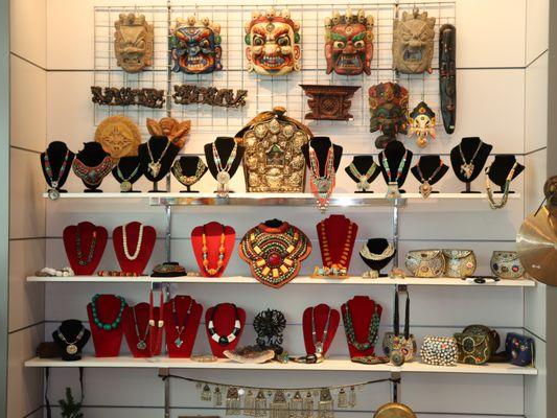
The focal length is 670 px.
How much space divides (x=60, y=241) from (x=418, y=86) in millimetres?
2104

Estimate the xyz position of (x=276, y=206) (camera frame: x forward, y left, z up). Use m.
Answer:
(3.58, 0.01, 0.01)

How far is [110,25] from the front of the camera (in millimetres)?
3667

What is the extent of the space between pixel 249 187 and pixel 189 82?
70 cm

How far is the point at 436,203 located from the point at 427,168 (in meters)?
0.29

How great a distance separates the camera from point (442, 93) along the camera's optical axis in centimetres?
348

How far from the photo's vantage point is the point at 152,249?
3503mm

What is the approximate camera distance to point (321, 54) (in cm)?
359

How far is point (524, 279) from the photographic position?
3255mm

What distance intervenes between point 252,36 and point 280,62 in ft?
0.66

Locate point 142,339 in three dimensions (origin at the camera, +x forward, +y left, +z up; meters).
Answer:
(3.45, 0.70, -0.67)

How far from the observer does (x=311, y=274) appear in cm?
343

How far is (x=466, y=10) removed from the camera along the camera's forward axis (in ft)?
11.6

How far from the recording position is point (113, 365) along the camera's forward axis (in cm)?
328

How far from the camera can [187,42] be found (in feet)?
11.6

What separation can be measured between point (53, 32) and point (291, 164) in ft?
4.94

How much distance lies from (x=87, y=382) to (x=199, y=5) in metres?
2.13

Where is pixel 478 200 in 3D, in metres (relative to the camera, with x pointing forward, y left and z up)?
(3.49, -1.05, 0.05)
